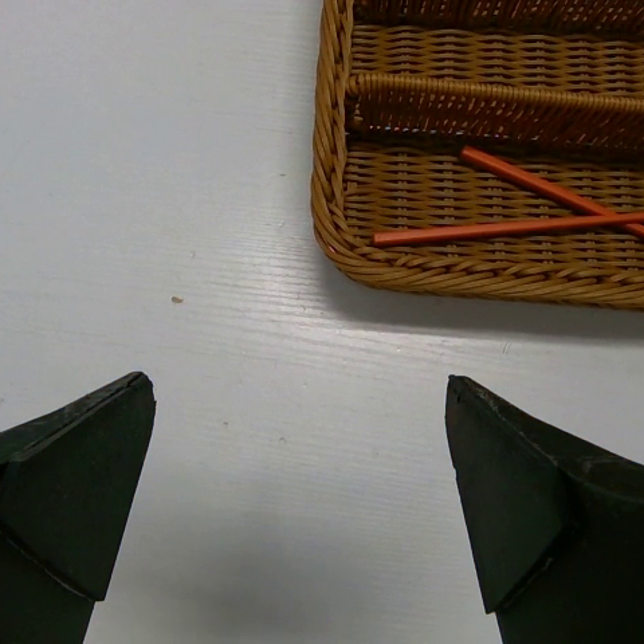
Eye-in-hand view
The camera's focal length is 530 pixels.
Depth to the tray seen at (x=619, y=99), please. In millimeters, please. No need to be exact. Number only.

269

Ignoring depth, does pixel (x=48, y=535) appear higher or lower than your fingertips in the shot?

lower

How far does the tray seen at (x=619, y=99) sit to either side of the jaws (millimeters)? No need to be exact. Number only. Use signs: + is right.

161

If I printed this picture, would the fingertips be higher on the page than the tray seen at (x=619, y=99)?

no

